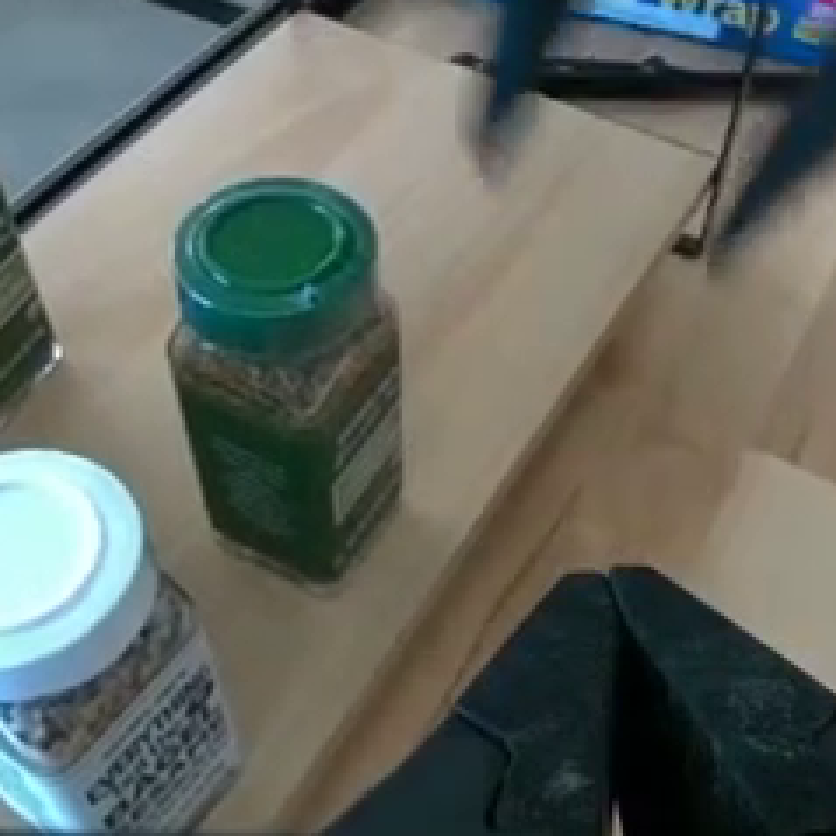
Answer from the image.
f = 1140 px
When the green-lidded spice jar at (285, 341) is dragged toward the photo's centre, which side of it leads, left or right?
right
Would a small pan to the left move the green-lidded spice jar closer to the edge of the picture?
no
